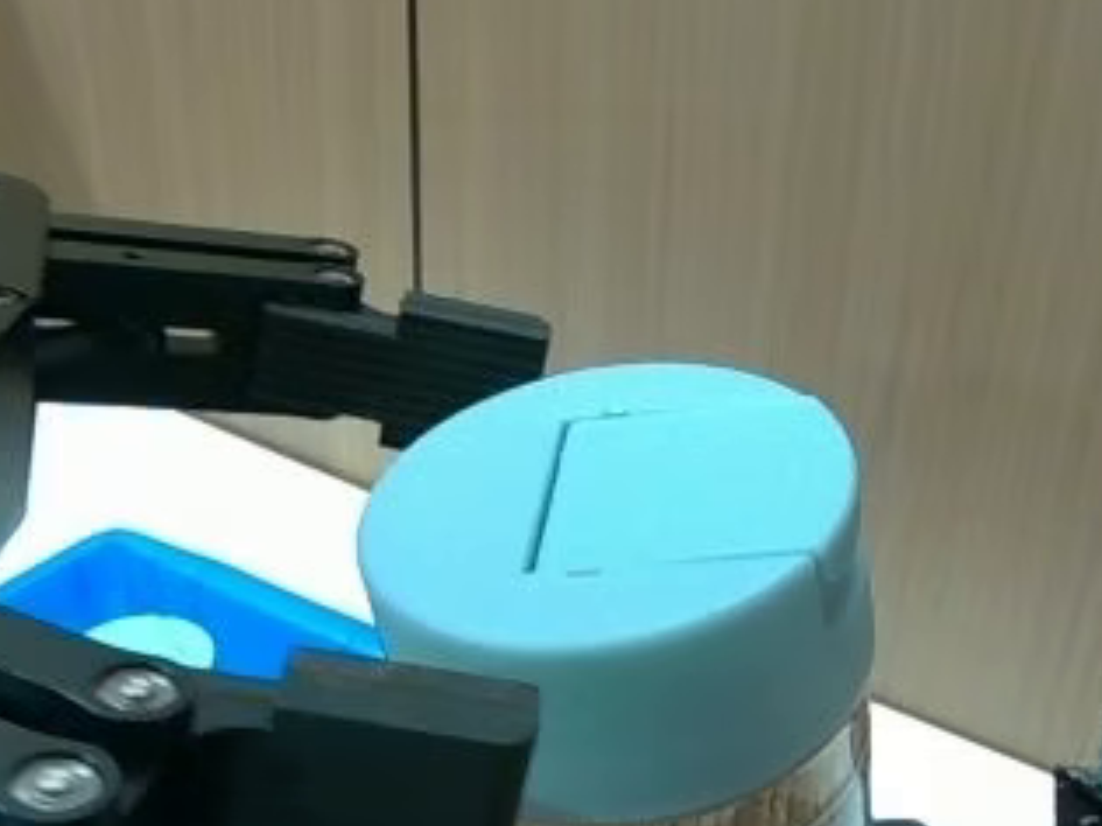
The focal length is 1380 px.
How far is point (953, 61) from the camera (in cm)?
47.5
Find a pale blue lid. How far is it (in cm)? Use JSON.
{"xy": [631, 537], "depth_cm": 11.5}
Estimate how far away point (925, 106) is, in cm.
48.7
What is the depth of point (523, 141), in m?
0.58
